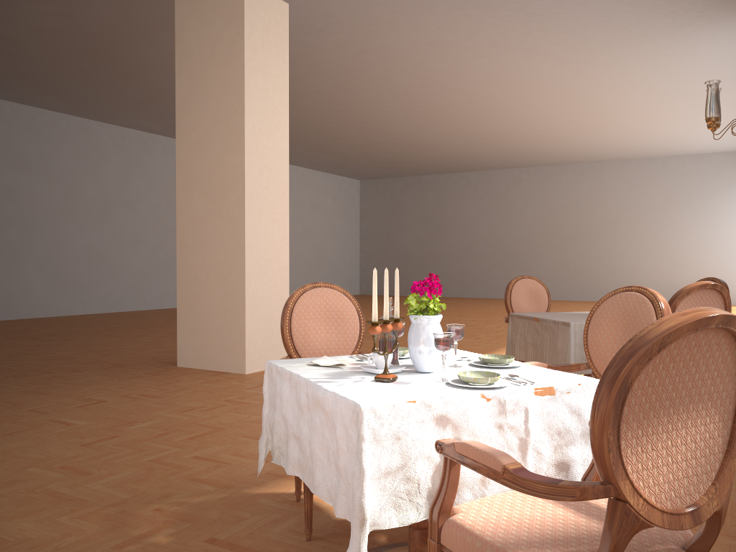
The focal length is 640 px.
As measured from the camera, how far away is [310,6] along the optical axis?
738cm

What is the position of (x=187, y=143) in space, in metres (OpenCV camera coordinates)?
(-1.75, -1.37, 6.20)

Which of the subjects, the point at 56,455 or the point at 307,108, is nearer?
the point at 56,455

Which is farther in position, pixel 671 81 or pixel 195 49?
pixel 671 81

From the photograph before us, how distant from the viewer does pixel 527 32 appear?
8.18 meters

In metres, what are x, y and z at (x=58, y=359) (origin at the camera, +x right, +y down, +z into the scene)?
(-3.29, 0.81, 6.79)

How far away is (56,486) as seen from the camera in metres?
2.90

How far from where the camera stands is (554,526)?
1.40 meters

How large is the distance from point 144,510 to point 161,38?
737cm

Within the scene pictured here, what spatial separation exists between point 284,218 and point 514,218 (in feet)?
46.8

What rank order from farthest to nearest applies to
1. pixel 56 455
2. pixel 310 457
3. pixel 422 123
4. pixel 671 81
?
1. pixel 422 123
2. pixel 671 81
3. pixel 56 455
4. pixel 310 457

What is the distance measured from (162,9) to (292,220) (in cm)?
1160

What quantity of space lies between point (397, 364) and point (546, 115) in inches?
462

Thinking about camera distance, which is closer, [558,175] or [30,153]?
[30,153]

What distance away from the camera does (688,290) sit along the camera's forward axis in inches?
126

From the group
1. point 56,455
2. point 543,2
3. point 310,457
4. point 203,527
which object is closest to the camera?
point 310,457

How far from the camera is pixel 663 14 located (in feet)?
24.8

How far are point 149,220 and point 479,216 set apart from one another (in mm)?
10211

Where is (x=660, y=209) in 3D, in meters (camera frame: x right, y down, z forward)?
(8.00, -2.03, 17.44)

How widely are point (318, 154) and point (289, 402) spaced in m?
15.6

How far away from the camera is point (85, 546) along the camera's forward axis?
7.47 feet

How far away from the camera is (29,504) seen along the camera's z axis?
8.76ft

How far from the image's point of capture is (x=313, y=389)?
1.77 meters
